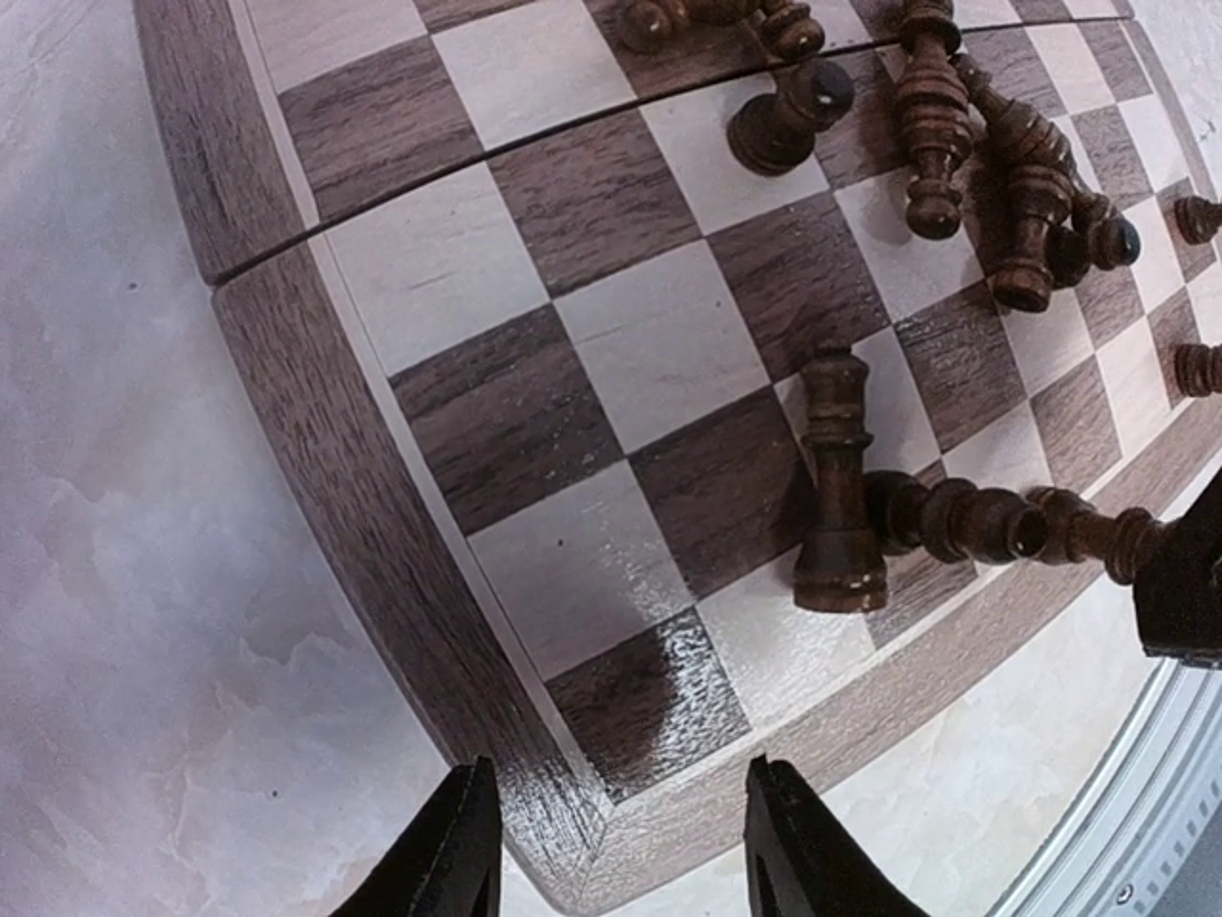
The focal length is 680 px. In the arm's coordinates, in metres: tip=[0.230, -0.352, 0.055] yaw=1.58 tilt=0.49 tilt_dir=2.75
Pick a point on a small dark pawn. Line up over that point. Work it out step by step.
Small dark pawn: at (774, 128)
Where the gripper would land: (594, 736)
Gap right in the picture ≈ 0.032 m
Gap up in the picture ≈ 0.108 m
Picture right, in the arm's axes = (cos(yaw), sin(yaw)) = (cos(1.58), sin(1.58)) = (-0.009, 1.000)
Picture up, in the arm's axes = (-sin(yaw), cos(yaw)) = (-1.000, -0.009)
Move = gap right · picture right + gap up · picture up = 0.032 · (-0.009, 1.000) + 0.108 · (-1.000, -0.009) = (-0.108, 0.031) m
Goal = tip + move = (0.230, -0.352) + (-0.108, 0.031) = (0.122, -0.321) m
Distance to move = √((-0.108)² + 0.031²) = 0.112 m
Lined up before moving (within 0.02 m)? 0.112 ≥ 0.02, so no
